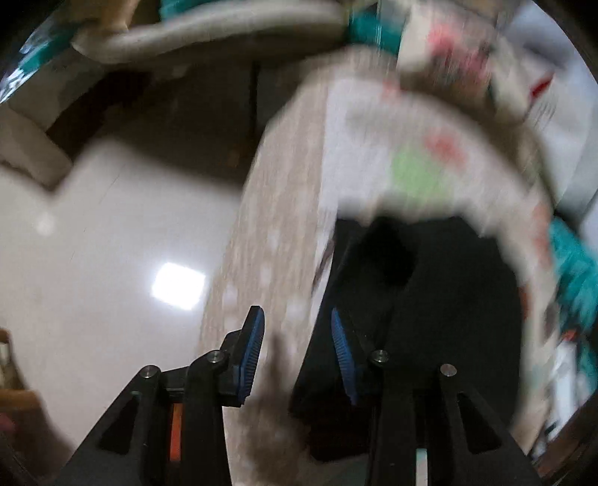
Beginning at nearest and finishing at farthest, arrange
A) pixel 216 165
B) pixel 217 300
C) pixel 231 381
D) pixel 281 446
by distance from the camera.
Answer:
pixel 231 381, pixel 281 446, pixel 217 300, pixel 216 165

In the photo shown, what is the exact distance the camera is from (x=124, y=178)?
20.57 inches

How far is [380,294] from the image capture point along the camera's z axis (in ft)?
0.486

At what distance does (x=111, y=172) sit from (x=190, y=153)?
282mm

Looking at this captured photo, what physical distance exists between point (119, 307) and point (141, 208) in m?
0.264

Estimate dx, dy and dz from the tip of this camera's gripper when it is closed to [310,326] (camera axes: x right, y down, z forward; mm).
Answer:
(8, 17, 21)

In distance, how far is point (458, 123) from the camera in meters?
0.293

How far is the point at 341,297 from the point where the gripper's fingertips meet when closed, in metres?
0.032

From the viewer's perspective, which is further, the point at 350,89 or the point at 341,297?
the point at 350,89

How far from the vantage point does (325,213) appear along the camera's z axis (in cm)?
18.6

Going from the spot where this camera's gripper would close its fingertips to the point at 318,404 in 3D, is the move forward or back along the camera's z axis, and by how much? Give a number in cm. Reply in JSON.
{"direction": "back", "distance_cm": 1.9}

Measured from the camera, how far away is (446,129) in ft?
0.933

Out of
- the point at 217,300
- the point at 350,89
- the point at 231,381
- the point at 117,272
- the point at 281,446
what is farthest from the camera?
the point at 117,272

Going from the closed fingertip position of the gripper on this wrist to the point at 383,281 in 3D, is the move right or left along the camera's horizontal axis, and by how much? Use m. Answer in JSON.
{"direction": "right", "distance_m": 0.059}

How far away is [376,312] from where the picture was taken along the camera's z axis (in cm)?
14.4

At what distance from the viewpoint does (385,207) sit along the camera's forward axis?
192mm

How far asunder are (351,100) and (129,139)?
761 mm

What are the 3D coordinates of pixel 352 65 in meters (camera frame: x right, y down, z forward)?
(0.094, -0.325, 0.297)

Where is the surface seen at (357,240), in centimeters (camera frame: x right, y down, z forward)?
(4.1, -0.8, 15.7)

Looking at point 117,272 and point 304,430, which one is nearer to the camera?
point 304,430

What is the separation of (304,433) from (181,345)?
1.319 ft

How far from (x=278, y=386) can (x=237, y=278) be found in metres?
0.092

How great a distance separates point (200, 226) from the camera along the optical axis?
52.5cm

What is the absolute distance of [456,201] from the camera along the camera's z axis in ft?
0.739

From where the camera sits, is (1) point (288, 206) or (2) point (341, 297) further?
(1) point (288, 206)

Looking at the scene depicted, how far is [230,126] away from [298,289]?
718 mm

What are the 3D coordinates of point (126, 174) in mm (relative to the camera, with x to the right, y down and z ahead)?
(-526, -235, 528)
